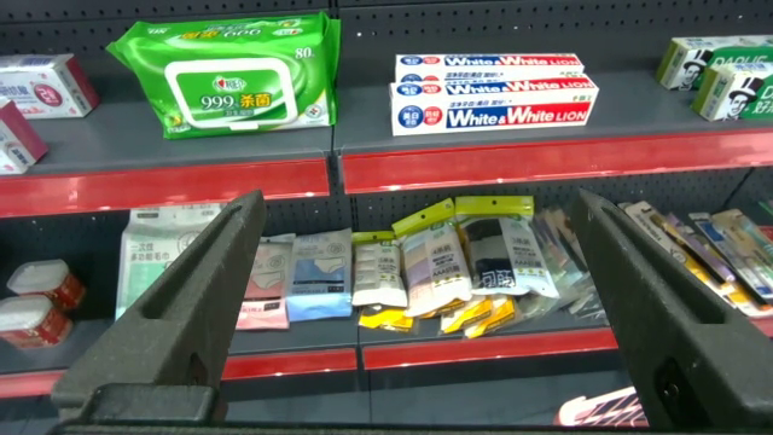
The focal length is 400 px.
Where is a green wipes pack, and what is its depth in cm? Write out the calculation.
Position in the image: (237, 74)
Edges: (141, 81), (336, 70)
Span in the image = sqrt((336 - 141)**2 + (81 - 70)**2) = 195 px
Physical span ~ 18.1 cm
Distance from the camera = focal length * physical span / span in the image = 400 * 18.1 / 195 = 37.1 cm
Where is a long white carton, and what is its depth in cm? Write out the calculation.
Position in the image: (436, 108)
Edges: (391, 109), (595, 99)
Span in the image = sqrt((595 - 391)**2 + (109 - 99)**2) = 204 px
Physical span ~ 20.0 cm
Distance from the camera = focal length * physical span / span in the image = 400 * 20.0 / 204 = 39.2 cm
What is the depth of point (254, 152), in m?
0.396
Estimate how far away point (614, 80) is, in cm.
48.7
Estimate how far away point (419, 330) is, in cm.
68.5
